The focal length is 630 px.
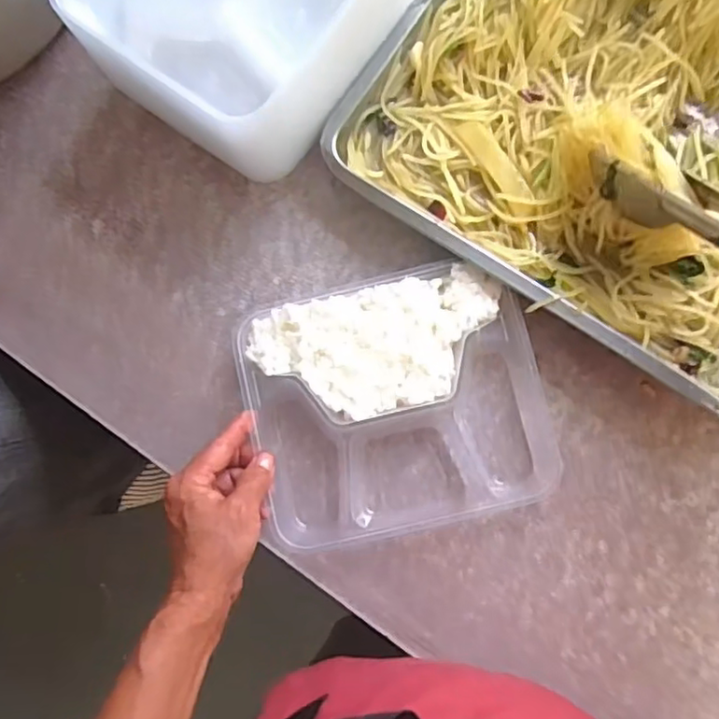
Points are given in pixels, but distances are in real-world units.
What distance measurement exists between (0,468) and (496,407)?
1.333ft

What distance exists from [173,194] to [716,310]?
42.7 centimetres

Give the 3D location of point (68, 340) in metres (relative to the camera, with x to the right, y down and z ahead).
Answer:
(-0.231, -0.015, 0.498)

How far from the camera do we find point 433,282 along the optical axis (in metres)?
0.469

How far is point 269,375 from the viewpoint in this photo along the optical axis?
0.464 m

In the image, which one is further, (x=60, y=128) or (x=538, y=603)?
(x=60, y=128)

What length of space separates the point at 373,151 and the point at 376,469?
252mm

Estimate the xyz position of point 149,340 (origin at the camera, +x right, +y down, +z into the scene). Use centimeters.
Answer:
(-16.6, -1.5, 49.8)

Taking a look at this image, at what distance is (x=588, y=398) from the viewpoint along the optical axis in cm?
47.4

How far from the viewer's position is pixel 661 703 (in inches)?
17.31

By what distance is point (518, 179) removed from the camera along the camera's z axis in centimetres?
48.2

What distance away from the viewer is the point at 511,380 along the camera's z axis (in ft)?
1.564

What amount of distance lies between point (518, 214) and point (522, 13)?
0.521 feet

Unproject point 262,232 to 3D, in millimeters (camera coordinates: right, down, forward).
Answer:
(-78, -102, 508)

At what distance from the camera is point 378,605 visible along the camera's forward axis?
0.462 metres

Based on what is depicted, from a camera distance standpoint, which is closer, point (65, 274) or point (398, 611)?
point (398, 611)

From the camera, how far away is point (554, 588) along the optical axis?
1.493ft

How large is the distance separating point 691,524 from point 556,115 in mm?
323

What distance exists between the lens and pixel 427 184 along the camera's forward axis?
49.2 centimetres

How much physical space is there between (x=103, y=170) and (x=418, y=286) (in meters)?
0.282

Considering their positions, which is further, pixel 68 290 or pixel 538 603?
pixel 68 290
